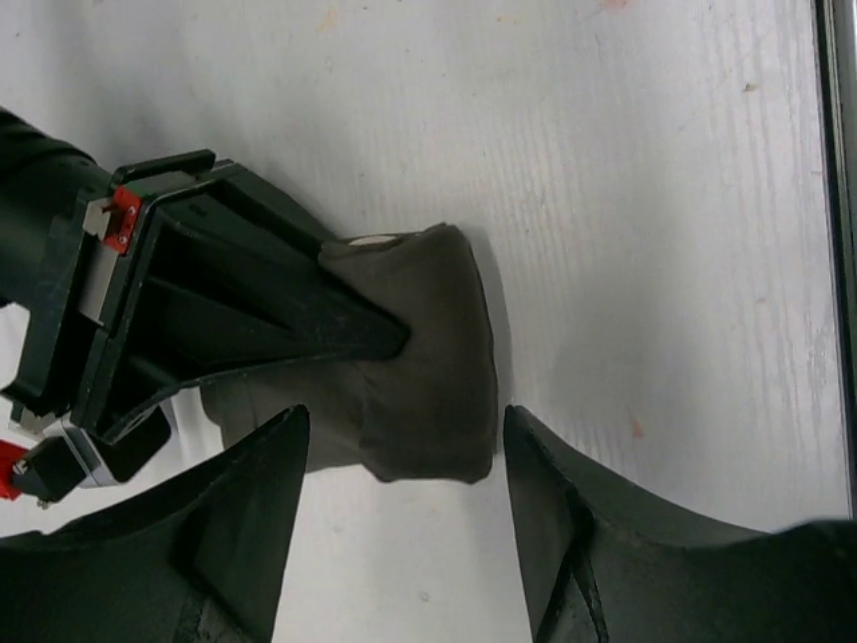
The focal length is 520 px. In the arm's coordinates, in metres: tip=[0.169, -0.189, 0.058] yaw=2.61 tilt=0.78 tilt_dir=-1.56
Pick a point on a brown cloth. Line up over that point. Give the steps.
Brown cloth: at (411, 415)
Where the gripper would land: (452, 384)
Error right in the image: about -0.013 m
Error up in the image: about -0.013 m
Image right, in the arm's axes = (cos(yaw), sin(yaw)) = (cos(2.61), sin(2.61)) = (-0.862, 0.507)
Image up, in the arm's axes = (-sin(yaw), cos(yaw)) = (-0.507, -0.862)
Move = error right * image right + error up * image up = -0.013 * (-0.862, 0.507) + (-0.013) * (-0.507, -0.862) = (0.018, 0.005) m
Target = tip + move = (0.169, -0.189) + (0.018, 0.005) = (0.187, -0.184) m
Distance to move = sqrt(0.018^2 + 0.005^2) = 0.019 m
Lined up before moving (within 0.02 m)? 0.019 < 0.02, so yes
